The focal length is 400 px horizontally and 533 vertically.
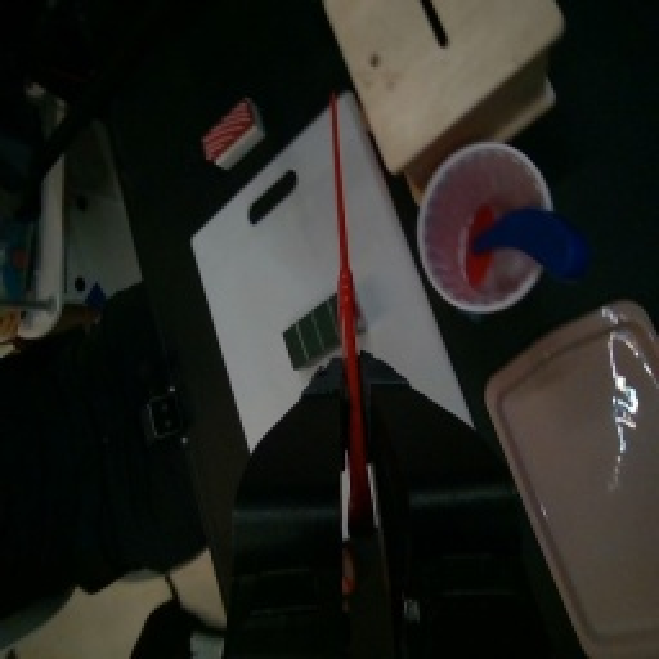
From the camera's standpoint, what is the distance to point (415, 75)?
0.344 m

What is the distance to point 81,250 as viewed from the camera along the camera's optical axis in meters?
1.407

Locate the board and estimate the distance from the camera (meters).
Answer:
[271,258], 0.517 meters

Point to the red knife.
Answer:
(348, 312)

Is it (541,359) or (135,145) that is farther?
(135,145)

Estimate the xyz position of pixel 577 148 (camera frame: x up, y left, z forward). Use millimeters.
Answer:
(133, -239, 388)

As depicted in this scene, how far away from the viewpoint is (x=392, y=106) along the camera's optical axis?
353 millimetres

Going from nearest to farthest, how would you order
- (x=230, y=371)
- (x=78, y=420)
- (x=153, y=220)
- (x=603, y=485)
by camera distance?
(x=603, y=485), (x=230, y=371), (x=153, y=220), (x=78, y=420)

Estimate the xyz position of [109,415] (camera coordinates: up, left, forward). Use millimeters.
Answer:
(-118, 413, 740)

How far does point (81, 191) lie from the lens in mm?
1420

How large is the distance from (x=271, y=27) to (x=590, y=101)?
0.402 metres

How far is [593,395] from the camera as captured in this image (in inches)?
14.41

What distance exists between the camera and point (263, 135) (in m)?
0.540

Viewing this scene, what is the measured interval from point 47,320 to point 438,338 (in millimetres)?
1011

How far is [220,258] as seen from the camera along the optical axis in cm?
55.0

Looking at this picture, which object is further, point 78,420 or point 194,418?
point 78,420

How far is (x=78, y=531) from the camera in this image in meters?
0.732

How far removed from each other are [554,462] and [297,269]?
319 millimetres

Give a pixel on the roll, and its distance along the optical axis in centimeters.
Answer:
(312, 341), 45.1 centimeters

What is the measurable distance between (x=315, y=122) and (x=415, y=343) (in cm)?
24.9
